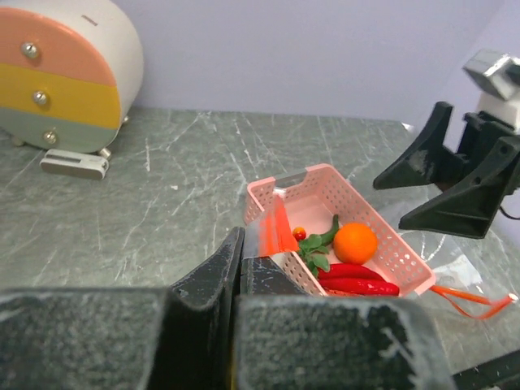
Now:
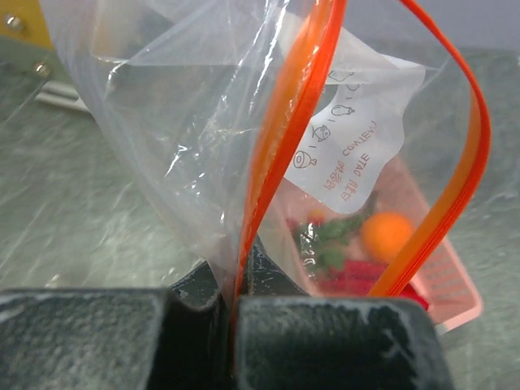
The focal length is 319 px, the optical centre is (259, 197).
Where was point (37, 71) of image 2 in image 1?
[48, 138]
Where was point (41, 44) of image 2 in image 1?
[57, 115]
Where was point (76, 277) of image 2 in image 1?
hidden
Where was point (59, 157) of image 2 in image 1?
[65, 210]
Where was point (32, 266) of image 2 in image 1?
hidden
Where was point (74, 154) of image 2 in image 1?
[78, 207]
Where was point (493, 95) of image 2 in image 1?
[395, 148]
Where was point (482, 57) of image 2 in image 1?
[380, 124]
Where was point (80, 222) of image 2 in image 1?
[93, 262]
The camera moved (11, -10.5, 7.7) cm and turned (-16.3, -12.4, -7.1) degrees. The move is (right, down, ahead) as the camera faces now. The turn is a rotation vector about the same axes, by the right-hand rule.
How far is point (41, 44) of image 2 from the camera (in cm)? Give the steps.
Match in image 1: (57, 115)
Lens distortion: small
Without the rotation = (57, 115) rotated by (16.3, 12.4, 7.1) degrees = (142, 1)
Shift in x = 142 - 41 = 101 px
Pixels from centre = 142 - 259 = -117 px
Depth = (focal length * move right - pixels from centre * move ahead) / shift = (319 * 11 - (-117) * 7.7) / 101 = (3509 - (-900.9)) / 101 = 4409.9 / 101 = 43.7 cm
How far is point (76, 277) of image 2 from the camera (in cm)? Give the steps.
Match in image 1: hidden, so can't triangulate
Depth by eye ~ 41.4 cm
